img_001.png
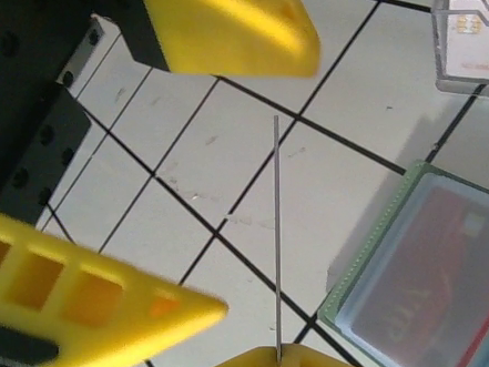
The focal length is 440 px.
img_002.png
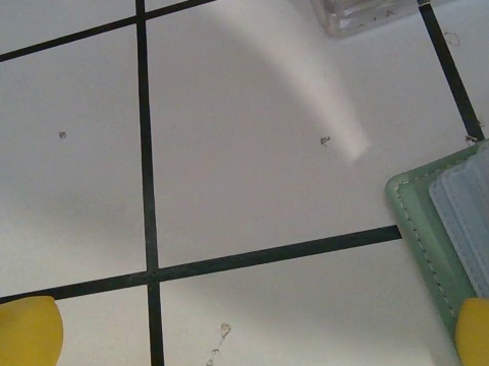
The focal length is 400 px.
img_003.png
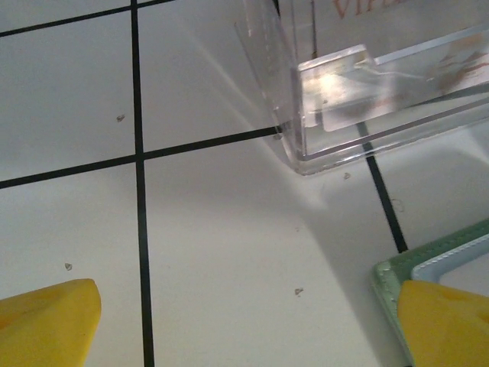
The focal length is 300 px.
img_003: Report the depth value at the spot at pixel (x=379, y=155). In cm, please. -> Roughly 13 centimeters
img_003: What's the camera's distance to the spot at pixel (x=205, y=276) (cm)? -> Roughly 12 centimeters
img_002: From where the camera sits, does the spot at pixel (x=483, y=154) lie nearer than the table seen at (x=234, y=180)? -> Yes
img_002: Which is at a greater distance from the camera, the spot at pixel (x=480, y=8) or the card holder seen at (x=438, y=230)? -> The spot at pixel (x=480, y=8)
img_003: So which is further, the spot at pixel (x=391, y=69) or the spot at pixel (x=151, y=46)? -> The spot at pixel (x=151, y=46)
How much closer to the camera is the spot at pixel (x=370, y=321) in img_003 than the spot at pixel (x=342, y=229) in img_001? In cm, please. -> 15 centimeters
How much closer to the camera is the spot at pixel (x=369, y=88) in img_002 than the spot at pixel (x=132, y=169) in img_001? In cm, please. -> 28 centimeters
